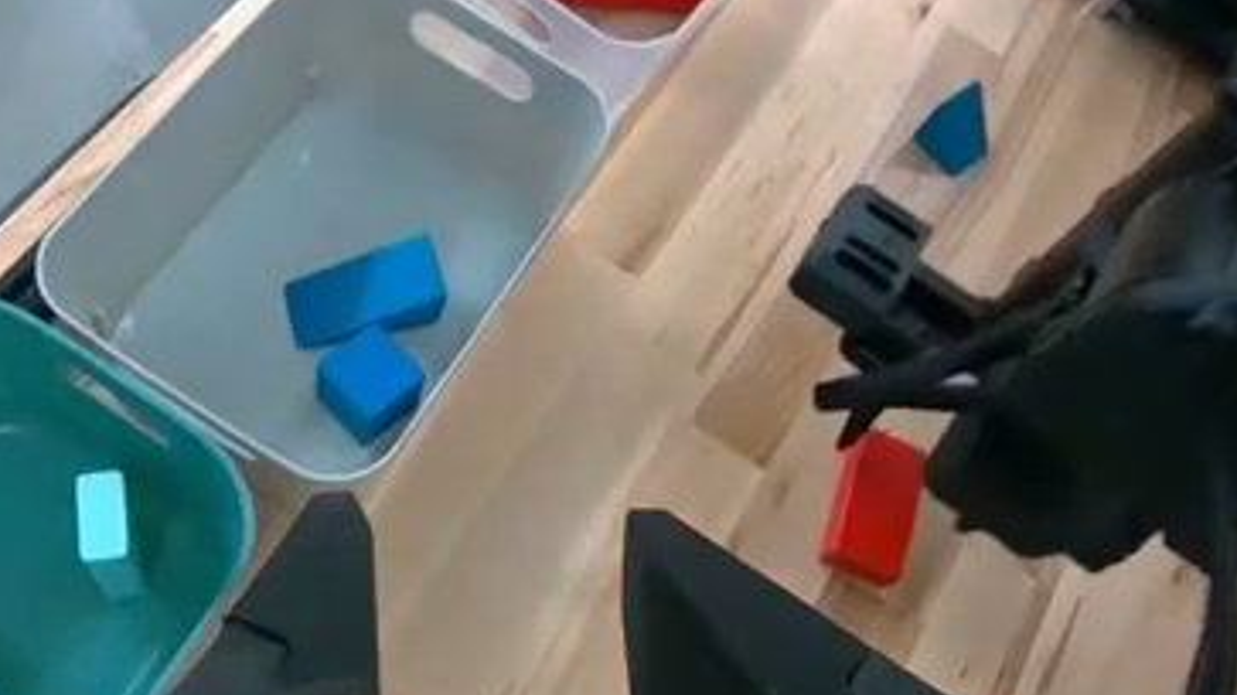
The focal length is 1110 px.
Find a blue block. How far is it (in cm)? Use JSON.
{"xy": [383, 291], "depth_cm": 45.1}
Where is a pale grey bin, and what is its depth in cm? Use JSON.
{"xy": [383, 124], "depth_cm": 49.7}
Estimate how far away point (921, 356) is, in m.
0.353
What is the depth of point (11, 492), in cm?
41.1
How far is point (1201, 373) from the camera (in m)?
0.253
